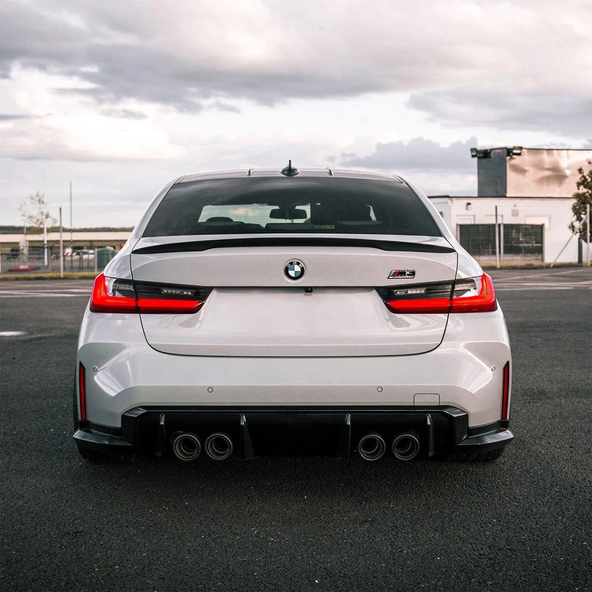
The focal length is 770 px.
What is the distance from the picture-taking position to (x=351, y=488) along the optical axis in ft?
12.4

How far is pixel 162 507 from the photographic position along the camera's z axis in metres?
3.51

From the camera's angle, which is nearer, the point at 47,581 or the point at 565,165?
the point at 47,581

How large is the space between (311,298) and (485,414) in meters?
0.91

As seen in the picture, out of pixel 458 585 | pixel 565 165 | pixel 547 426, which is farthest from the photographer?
pixel 565 165

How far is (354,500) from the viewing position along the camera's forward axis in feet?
11.8

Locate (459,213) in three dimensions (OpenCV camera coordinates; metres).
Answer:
(9.75, -4.90, 45.69)

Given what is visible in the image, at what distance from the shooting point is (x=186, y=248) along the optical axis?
130 inches

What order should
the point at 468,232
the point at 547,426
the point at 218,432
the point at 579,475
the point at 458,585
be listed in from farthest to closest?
the point at 468,232
the point at 547,426
the point at 579,475
the point at 218,432
the point at 458,585

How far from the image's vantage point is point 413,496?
3.67 meters

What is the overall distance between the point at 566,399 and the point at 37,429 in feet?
12.4

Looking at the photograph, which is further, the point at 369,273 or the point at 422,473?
the point at 422,473

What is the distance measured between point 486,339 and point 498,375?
18cm

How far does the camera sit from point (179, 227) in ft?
12.2

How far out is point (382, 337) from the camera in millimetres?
3195

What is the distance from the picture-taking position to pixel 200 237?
11.3ft

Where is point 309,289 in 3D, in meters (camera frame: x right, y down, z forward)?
(0.06, -0.03, 3.22)

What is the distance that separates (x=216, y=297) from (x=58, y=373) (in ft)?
13.8

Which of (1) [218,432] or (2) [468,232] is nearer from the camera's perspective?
(1) [218,432]

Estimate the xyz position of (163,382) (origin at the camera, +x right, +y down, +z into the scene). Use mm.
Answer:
(-548, 357, 3176)

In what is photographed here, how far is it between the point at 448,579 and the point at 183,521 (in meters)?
1.19

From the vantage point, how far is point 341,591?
2639 millimetres

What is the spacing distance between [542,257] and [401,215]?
44878 millimetres
